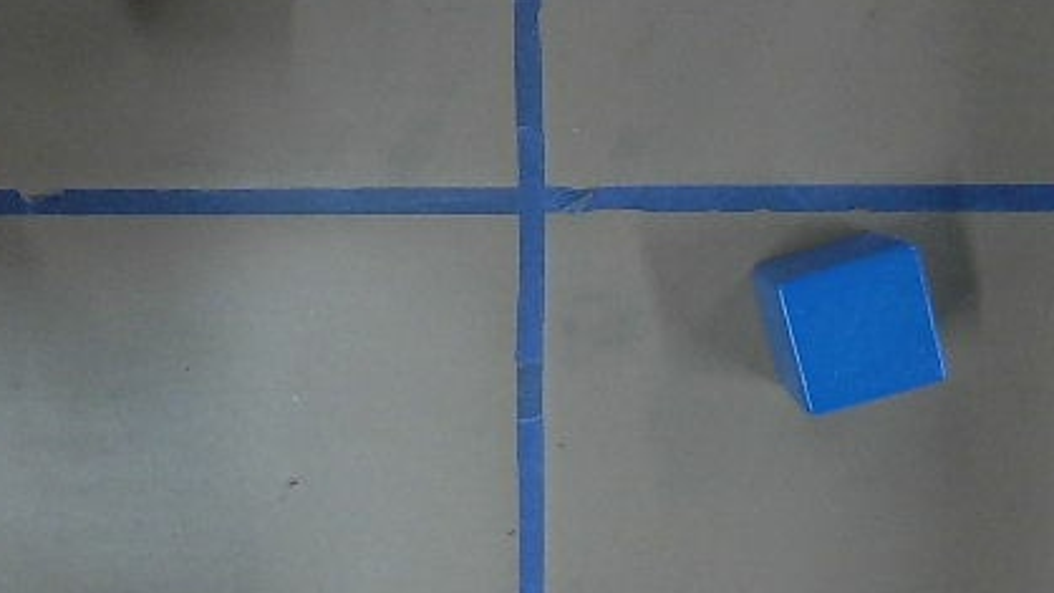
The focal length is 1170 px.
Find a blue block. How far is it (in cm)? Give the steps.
Position in the image: (848, 314)
Edge pixels: (772, 342), (928, 301)
Apparent size = sqrt((928 - 772)^2 + (342 - 301)^2) = 161 px
True size ≈ 5.4 cm
Distance = focal length * true size / apparent size = 1170 * 5.4 / 161 = 39.2 cm
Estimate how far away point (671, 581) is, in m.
0.466
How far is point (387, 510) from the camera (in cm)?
46.0
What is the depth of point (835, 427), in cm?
45.4
